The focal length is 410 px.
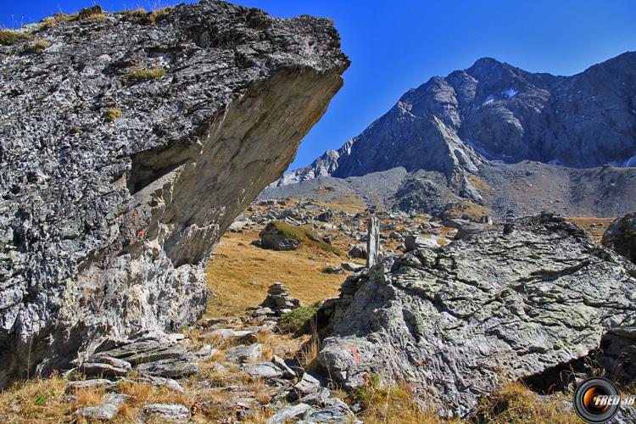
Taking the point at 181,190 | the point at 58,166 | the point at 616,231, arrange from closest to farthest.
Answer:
the point at 58,166 < the point at 181,190 < the point at 616,231

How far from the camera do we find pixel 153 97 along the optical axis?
9.73m

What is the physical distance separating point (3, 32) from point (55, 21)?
1.39 m

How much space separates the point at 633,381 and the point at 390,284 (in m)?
4.55

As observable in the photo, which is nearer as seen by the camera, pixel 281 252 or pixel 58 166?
pixel 58 166

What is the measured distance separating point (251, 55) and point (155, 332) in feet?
23.8

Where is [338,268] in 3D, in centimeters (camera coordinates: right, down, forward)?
(180, 488, 3509)

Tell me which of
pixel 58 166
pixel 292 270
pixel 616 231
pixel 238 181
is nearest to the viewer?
pixel 58 166

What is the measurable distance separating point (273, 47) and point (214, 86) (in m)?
2.16

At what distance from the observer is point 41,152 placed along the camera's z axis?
823 centimetres

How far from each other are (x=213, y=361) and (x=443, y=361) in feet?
14.8

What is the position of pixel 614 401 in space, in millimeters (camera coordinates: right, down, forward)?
(4477, 2863, 6129)

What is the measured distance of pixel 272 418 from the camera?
577 centimetres

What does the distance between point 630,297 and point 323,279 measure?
23.0 metres

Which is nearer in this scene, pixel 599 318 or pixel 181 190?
pixel 599 318

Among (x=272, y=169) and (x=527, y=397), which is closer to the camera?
(x=527, y=397)

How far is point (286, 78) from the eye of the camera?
35.6 ft

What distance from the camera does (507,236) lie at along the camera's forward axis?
1043cm

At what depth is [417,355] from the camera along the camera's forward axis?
7469 millimetres

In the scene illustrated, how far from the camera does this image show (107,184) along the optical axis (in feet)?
27.5

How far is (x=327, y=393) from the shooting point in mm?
6473

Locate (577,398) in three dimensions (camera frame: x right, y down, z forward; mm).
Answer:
(4016, 2889, 6270)

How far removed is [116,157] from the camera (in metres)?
8.73
